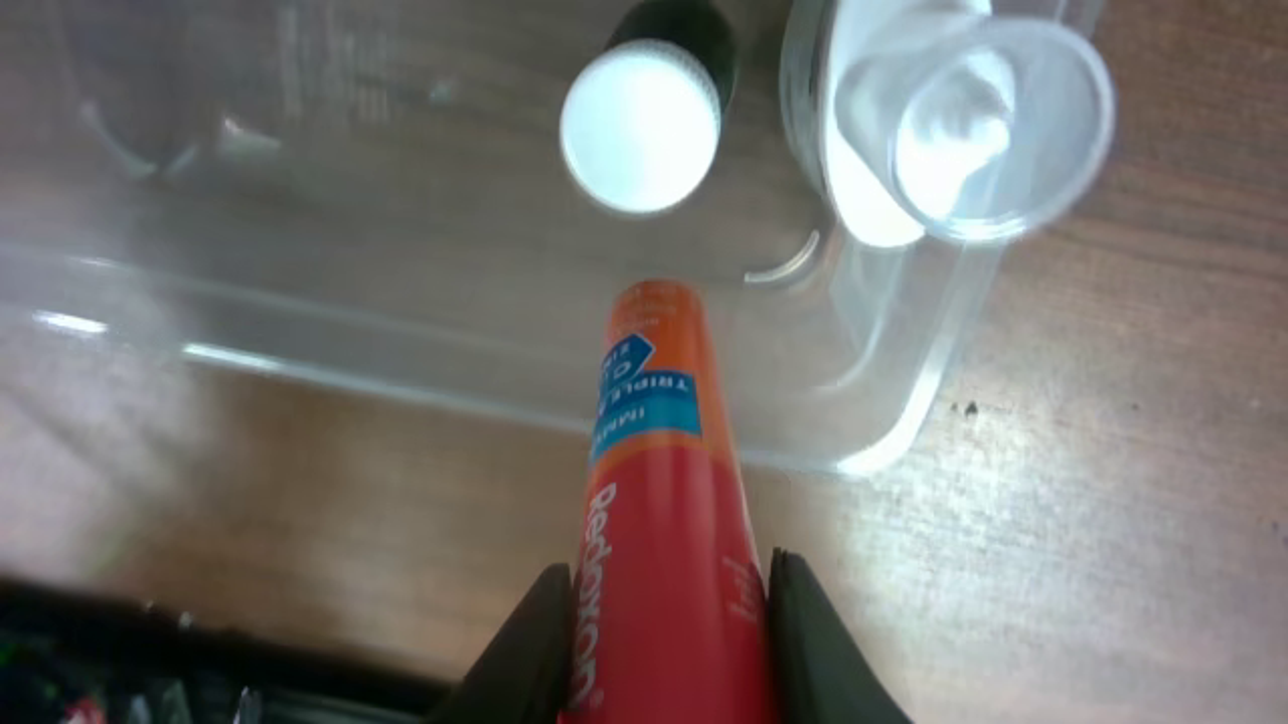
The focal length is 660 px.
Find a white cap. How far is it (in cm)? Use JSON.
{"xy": [640, 103], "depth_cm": 12.0}
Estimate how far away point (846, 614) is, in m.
0.323
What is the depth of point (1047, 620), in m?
0.310
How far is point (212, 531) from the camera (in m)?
0.347
